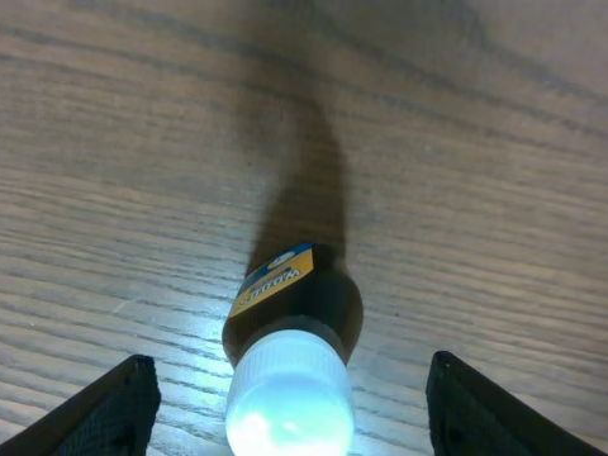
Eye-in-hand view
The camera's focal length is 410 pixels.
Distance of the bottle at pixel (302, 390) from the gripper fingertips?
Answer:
Approximately 7 mm
